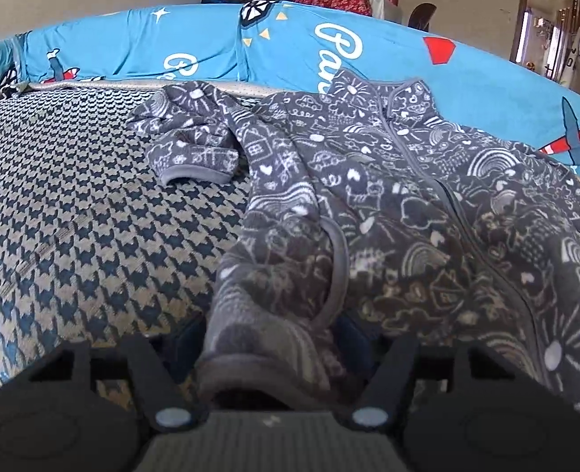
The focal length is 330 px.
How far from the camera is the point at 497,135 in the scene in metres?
0.478

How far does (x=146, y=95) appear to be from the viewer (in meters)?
0.517

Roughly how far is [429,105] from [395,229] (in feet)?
1.042

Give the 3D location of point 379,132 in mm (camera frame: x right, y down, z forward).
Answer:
(117, -134, 408)

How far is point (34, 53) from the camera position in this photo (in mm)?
591

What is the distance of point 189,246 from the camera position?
22.7 centimetres

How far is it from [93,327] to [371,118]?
41.9 cm

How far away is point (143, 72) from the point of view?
1.885 ft

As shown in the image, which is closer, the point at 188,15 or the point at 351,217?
the point at 351,217

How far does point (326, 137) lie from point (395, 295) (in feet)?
0.769

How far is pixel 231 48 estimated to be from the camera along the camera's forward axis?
52.4 cm

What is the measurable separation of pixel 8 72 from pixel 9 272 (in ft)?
2.727

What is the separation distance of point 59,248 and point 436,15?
418.3 centimetres

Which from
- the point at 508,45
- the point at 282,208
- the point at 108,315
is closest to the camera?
the point at 108,315

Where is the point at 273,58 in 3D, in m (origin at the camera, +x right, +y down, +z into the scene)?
(-0.024, -0.305, 0.518)

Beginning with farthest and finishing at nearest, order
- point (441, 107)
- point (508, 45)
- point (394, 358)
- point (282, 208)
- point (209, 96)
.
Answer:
point (508, 45) > point (441, 107) > point (209, 96) > point (282, 208) > point (394, 358)

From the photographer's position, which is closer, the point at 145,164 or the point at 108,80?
the point at 145,164

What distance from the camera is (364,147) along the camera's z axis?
37.2 centimetres

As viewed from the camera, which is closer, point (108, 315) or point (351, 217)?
point (108, 315)

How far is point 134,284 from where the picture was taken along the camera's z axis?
0.630 ft

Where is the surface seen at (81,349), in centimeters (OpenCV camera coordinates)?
(-5.8, 3.2, 7.7)

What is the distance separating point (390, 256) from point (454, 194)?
14.2cm

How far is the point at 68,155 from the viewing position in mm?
334
